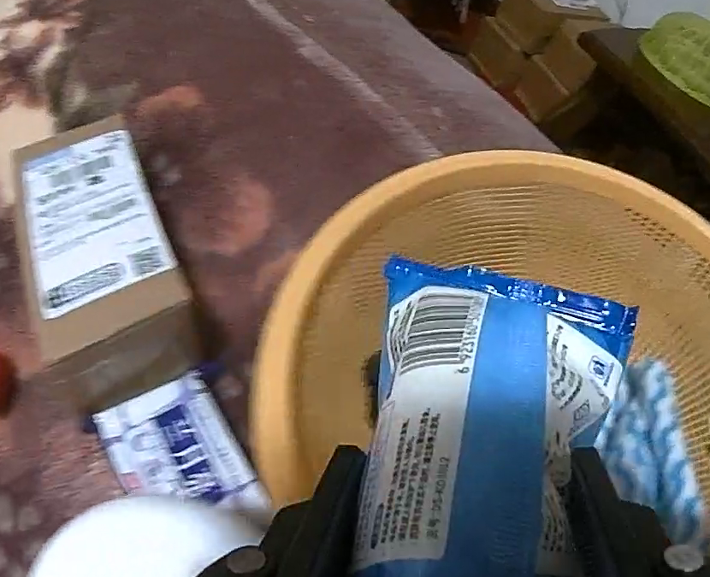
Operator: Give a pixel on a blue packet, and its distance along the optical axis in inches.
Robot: 478,443, 3.5in
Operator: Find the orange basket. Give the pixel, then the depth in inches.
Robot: 324,306, 9.0in
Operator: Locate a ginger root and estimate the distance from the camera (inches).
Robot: There isn't a ginger root in this view.
